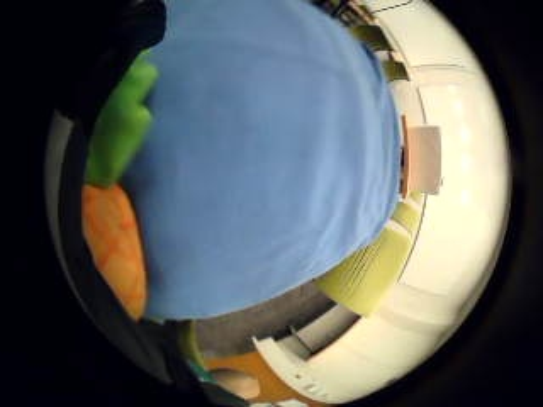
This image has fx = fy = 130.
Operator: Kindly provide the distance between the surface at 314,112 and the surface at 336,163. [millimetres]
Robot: 56 millimetres
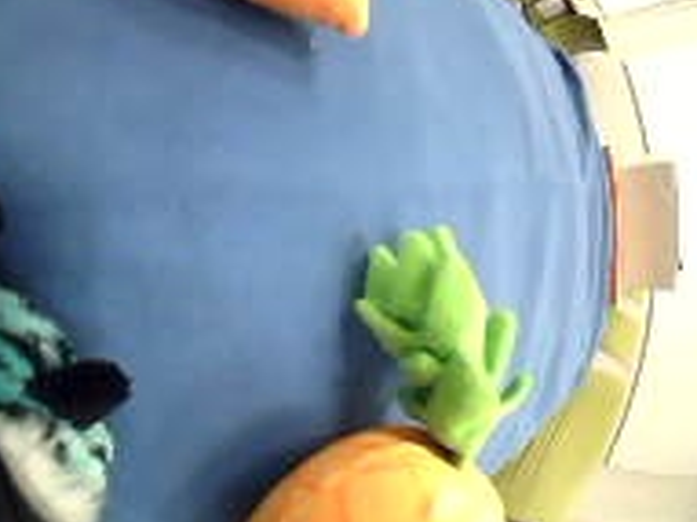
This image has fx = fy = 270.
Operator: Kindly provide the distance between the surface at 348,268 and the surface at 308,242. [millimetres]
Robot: 19 millimetres
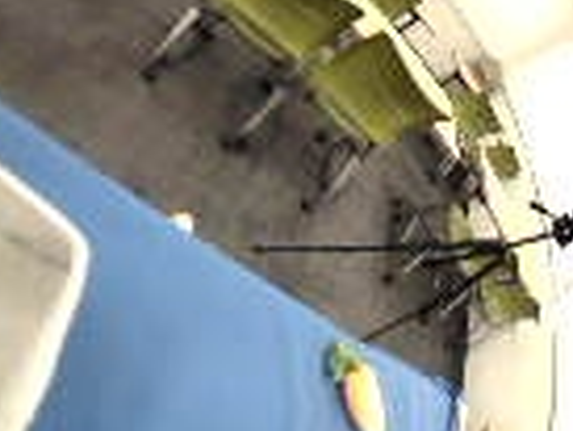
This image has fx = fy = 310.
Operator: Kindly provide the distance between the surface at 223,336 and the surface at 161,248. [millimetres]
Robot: 150 millimetres
